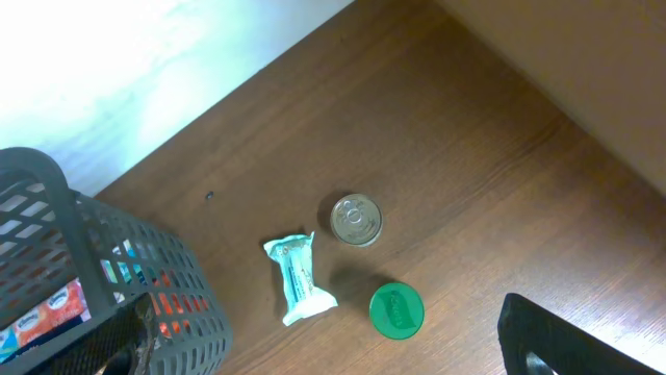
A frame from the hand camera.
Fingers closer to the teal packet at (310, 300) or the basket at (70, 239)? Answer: the basket
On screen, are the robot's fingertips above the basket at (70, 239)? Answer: no
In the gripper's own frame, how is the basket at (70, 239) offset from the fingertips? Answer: 22.0 cm left, 8.6 cm down, 16.5 cm forward
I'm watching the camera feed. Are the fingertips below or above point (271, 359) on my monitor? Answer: above
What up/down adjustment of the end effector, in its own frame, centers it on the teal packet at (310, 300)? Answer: 25.8 cm down
